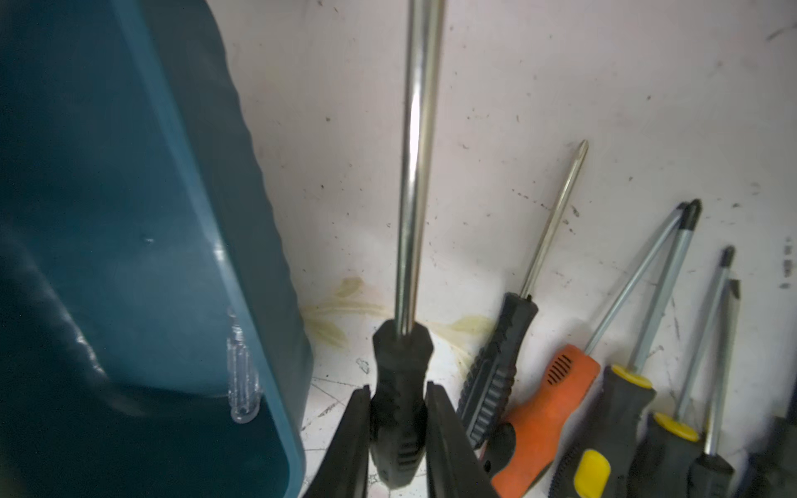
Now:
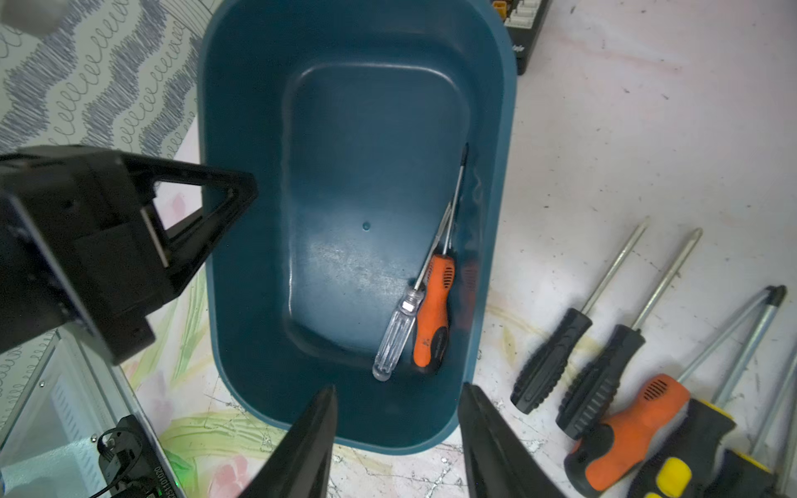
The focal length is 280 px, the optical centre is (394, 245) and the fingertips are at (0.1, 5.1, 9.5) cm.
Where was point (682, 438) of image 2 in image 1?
[598, 423]
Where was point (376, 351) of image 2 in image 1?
[226, 388]
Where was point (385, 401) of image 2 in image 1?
[246, 453]
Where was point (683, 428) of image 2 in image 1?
[598, 407]
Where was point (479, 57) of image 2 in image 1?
out of view
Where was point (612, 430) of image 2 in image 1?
[515, 432]
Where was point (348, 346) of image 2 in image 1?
[194, 390]
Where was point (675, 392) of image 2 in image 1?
[580, 369]
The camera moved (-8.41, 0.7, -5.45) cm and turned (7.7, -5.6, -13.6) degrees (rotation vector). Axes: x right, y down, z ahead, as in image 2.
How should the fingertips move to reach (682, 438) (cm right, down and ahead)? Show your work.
In image 1: (598, 423)
Lens distortion: small
With the camera's turn undone = (598, 423) rotated by (-7.7, 5.6, 13.6) degrees = (608, 557)
Disparity in y = 557 - 438 = 119 px
Pixels from centre = 557 - 245 = 312 px
Depth = (focal length * move down - pixels from centre * move ahead) / disparity = (280 * 0.7 - 312 * (-5.45)) / 119 = (196 - (-1700.4)) / 119 = 1896.4 / 119 = 15.9 cm
Right of the camera: about 16.5 cm
Down from the camera: about 10.3 cm
Offset = (right, down, depth) - fingertips = (16.5, 10.3, 15.9) - (0.1, 5.1, 9.5) = (16.4, 5.2, 6.4) cm
Would closing now pinch that exact spot? no
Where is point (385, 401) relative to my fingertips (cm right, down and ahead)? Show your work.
In image 1: (246, 453)
Lens distortion: small
With the camera's turn undone = (246, 453) rotated by (-7.7, 5.6, 13.6) degrees = (215, 462)
Disparity in x = 215 - 385 = -170 px
Pixels from centre = 215 - 394 = -179 px
Depth = (focal length * move right - pixels from centre * move ahead) / disparity = (280 * (-8.41) - (-179) * (-5.45)) / (-170) = (-2354.8 - 975.55) / (-170) = -3330.35 / (-170) = 19.6 cm
Right of the camera: about -0.6 cm
Down from the camera: about 10.2 cm
Offset = (right, down, depth) - fingertips = (-0.6, 10.2, 19.6) - (0.1, 5.1, 9.5) = (-0.7, 5.1, 10.1) cm
Would closing now pinch that exact spot? no
